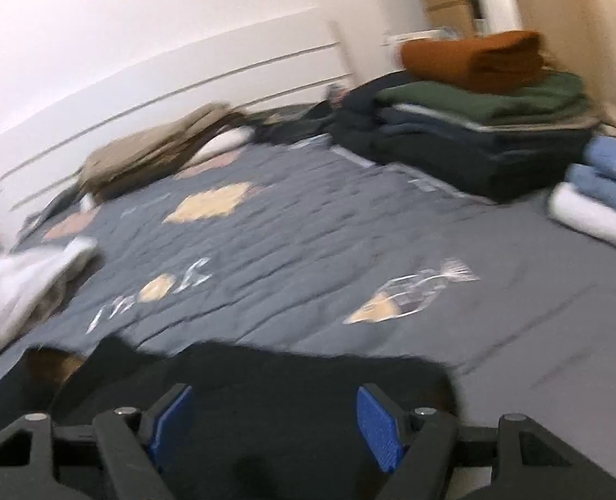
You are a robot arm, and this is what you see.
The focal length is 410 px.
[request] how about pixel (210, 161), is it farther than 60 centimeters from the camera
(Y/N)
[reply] Y
